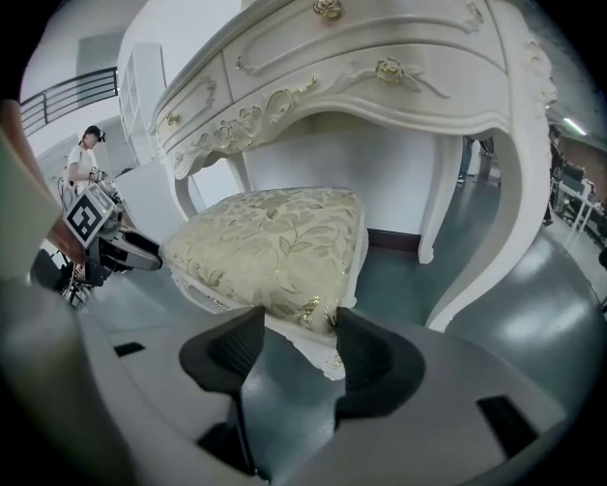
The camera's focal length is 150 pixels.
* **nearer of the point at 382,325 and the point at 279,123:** the point at 382,325
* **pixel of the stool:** 274,246
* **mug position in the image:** mug not visible
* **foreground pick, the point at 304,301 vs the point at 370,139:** the point at 304,301
